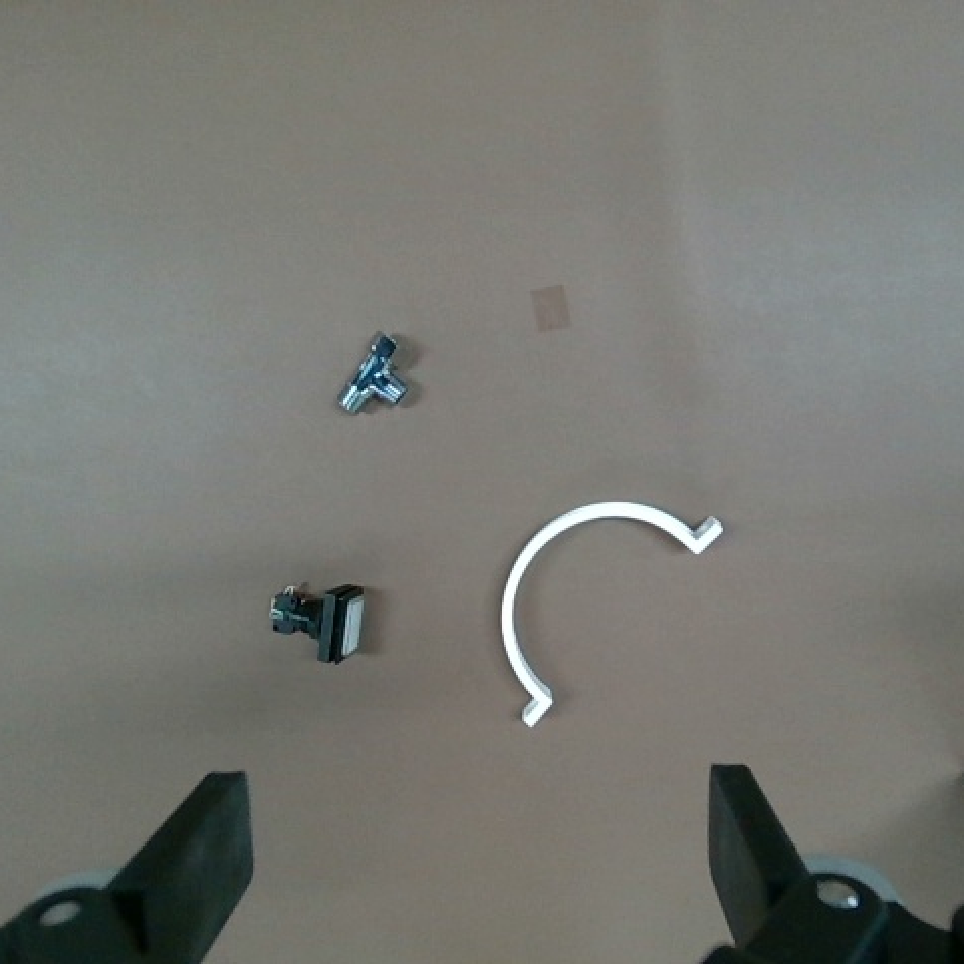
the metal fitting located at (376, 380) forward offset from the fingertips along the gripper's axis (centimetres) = 39
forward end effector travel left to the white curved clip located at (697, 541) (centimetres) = 38
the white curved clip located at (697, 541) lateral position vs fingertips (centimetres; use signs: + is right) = +12
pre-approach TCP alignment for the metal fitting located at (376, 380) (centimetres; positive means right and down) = (-10, -11)
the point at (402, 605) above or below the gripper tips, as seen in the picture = above
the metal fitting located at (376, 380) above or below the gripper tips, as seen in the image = above
